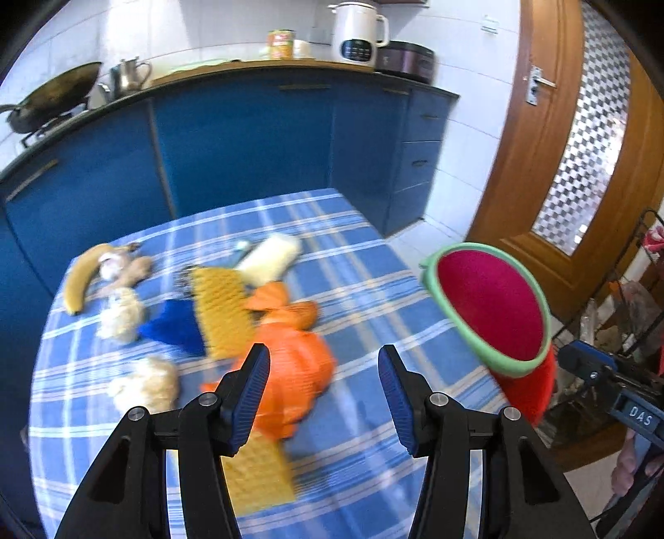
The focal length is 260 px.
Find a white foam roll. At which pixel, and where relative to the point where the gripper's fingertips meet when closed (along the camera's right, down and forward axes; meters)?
(270, 257), offset (-0.064, -0.065, 0.157)

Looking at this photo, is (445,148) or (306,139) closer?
(306,139)

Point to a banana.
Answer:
(81,277)

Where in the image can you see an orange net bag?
(290, 381)

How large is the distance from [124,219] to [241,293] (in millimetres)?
407

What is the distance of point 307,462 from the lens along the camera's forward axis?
0.16 m

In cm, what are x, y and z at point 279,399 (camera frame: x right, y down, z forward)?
(-3.3, 8.1, 16.4)

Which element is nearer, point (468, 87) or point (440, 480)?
point (440, 480)

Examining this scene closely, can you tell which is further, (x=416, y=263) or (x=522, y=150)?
(x=416, y=263)

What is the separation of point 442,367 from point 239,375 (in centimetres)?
20.5

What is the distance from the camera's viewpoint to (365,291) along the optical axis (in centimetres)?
28.9

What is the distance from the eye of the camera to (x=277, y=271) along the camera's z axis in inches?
11.14

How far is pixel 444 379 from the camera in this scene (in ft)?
0.70

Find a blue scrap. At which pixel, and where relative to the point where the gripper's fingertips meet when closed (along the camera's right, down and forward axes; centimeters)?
[174,326], offset (-13.2, 0.2, 6.2)

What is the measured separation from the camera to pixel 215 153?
47.2 centimetres

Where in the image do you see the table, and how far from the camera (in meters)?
(365, 290), 0.290 meters

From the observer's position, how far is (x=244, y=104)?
0.44m

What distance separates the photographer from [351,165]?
2.558 ft

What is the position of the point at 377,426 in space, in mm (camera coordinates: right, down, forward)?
(43, 118, 186)

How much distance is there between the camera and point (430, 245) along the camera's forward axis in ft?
4.17

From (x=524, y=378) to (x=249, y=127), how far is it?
75.0 centimetres

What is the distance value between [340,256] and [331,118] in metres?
0.51
